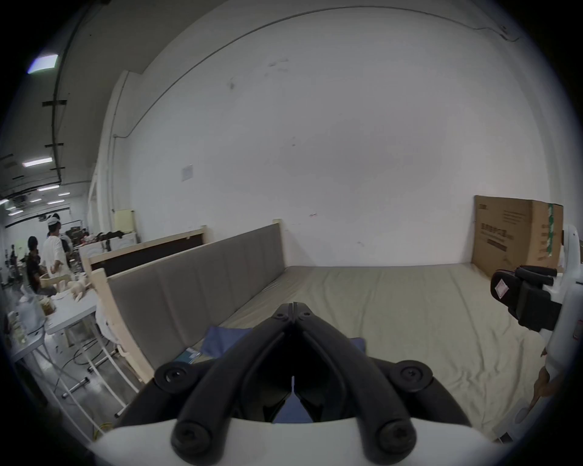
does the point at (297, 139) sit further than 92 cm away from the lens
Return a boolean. true
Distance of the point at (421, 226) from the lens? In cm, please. 96.1 cm
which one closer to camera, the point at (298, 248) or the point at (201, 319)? the point at (201, 319)
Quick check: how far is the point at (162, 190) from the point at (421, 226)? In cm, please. 286.6 cm
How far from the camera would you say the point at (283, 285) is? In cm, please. 101.3 cm
